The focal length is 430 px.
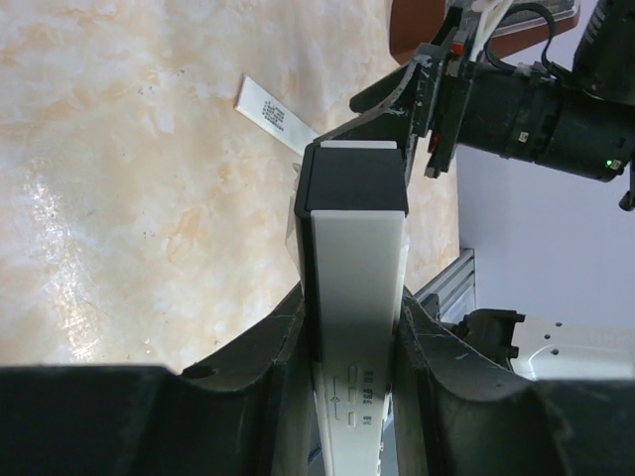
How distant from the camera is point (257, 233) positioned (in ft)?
1.145

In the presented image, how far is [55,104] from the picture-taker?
22.7 centimetres

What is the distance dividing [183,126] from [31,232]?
0.111 m

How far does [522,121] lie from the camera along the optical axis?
264 mm

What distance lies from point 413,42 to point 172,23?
0.317 metres

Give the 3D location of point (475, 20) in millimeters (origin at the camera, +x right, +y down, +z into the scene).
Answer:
(98, -135, 257)

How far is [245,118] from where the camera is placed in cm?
33.3

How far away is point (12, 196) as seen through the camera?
8.45 inches

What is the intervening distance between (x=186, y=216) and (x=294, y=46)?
0.604ft

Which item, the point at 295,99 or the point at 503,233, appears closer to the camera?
the point at 295,99

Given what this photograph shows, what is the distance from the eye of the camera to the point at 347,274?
92 mm

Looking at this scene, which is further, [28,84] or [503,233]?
[503,233]

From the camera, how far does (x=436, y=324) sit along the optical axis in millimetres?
101

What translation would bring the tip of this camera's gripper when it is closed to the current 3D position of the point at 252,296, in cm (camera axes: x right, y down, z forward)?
(-6.3, 2.7, 19.9)

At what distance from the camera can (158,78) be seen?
0.272m

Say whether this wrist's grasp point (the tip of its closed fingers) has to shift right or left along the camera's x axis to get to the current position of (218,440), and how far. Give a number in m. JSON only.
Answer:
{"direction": "left", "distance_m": 0.023}

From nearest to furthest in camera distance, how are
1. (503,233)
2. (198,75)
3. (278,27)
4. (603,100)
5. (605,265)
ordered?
(603,100)
(198,75)
(278,27)
(605,265)
(503,233)

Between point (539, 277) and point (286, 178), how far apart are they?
0.597m

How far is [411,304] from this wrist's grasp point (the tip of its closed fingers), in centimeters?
3.5

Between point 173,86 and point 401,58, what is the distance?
0.333m

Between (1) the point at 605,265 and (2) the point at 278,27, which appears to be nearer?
(2) the point at 278,27

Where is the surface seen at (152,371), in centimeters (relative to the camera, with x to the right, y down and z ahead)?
(-1.3, 1.1, 3.6)

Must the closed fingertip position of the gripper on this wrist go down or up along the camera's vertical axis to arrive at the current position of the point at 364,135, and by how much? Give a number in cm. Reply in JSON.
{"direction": "up", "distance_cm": 9.0}

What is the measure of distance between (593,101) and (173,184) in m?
0.270

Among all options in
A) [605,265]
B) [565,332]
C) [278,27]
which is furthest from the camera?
[605,265]

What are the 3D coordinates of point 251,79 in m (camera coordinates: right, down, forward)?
(-0.050, -0.122, 0.335)

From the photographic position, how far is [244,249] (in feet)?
1.108
